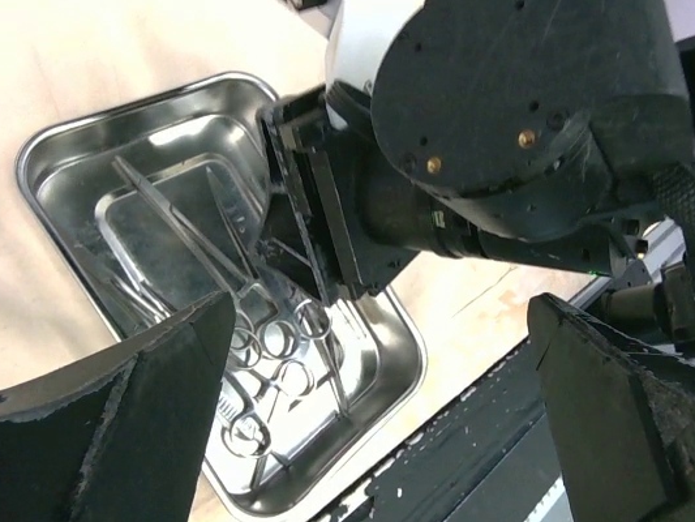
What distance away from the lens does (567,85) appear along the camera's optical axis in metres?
0.099

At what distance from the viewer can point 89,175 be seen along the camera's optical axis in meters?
0.307

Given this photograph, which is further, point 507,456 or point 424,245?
point 507,456

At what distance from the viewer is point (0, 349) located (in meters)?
0.268

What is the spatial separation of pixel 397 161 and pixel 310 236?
11.6cm

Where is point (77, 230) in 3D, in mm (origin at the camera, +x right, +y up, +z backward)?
(-154, 18, -298)

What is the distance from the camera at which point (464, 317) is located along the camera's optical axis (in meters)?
0.432

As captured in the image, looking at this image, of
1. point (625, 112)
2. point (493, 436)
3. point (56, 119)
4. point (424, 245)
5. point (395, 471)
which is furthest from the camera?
point (493, 436)

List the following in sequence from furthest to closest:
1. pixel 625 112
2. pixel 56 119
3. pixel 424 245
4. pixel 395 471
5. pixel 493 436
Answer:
pixel 493 436 > pixel 395 471 > pixel 56 119 > pixel 424 245 > pixel 625 112

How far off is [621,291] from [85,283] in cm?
48.9

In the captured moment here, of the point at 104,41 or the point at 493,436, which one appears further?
the point at 493,436

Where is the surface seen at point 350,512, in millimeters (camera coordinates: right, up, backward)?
(2, -169, -348)

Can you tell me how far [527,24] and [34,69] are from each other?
0.996 feet

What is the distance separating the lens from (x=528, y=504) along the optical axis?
423 millimetres

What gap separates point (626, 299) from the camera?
19.73 inches

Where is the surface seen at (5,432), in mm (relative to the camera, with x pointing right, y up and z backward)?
(-41, -21, -64)

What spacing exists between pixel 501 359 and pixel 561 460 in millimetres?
342

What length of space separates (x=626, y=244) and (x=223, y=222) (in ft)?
0.820

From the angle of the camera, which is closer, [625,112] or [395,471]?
[625,112]

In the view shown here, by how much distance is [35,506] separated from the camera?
2.78 inches

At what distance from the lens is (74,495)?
0.256 feet

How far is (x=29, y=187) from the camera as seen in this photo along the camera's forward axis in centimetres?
26.3

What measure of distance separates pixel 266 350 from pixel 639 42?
28.7 cm
